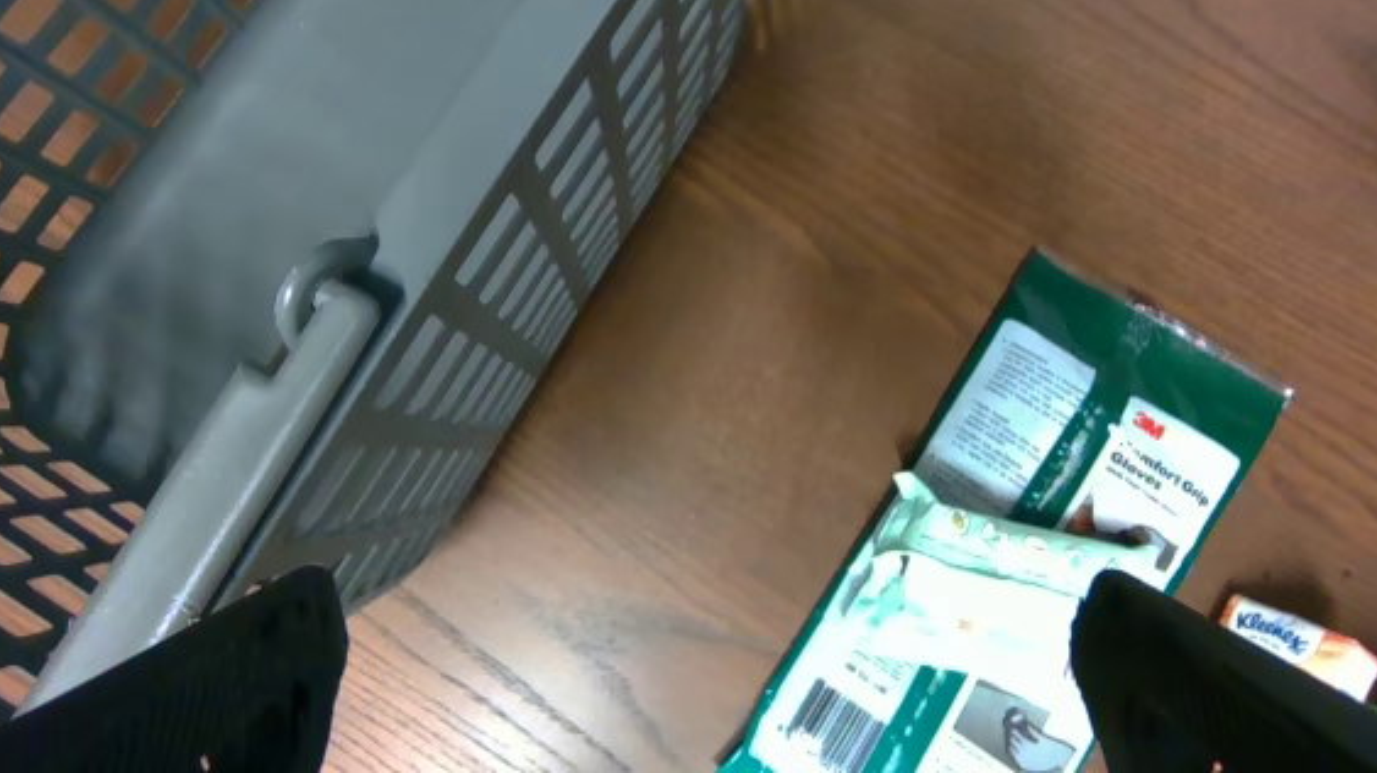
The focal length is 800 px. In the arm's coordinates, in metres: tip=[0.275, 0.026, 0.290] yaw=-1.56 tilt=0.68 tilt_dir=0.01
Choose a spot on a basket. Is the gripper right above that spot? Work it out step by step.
Basket: pixel (306, 113)
Where the gripper would land: (695, 536)
Error right in the image ~ -0.206 m
Error up in the image ~ 0.212 m
Image right, in the arm's axes = (cos(yaw), sin(yaw)) = (cos(-1.56), sin(-1.56)) = (0.011, -1.000)
Image up, in the arm's axes = (-sin(yaw), cos(yaw)) = (1.000, 0.011)
Move = error right * image right + error up * image up = -0.206 * (0.011, -1.000) + 0.212 * (1.000, 0.011) = (0.210, 0.208) m
Target = tip + move = (0.275, 0.026) + (0.210, 0.208) = (0.485, 0.234) m
Distance to move = sqrt(0.210**2 + 0.208**2) = 0.296 m
Lined up (within 0.02 m)? 0.296 >= 0.02, so no
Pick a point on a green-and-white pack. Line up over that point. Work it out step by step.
Green-and-white pack: pixel (1104, 419)
Where the gripper would land: (695, 536)
Error right in the image ~ 0.196 m
Error up in the image ~ 0.057 m
Image right, in the arm's axes = (cos(yaw), sin(yaw)) = (cos(-1.56), sin(-1.56)) = (0.011, -1.000)
Image up, in the arm's axes = (-sin(yaw), cos(yaw)) = (1.000, 0.011)
Move = error right * image right + error up * image up = 0.196 * (0.011, -1.000) + 0.057 * (1.000, 0.011) = (0.059, -0.195) m
Target = tip + move = (0.275, 0.026) + (0.059, -0.195) = (0.334, -0.169) m
Distance to move = sqrt(0.059**2 + (-0.195)**2) = 0.204 m
Lined up to begin with (within 0.02 m)? 0.204 >= 0.02, so no
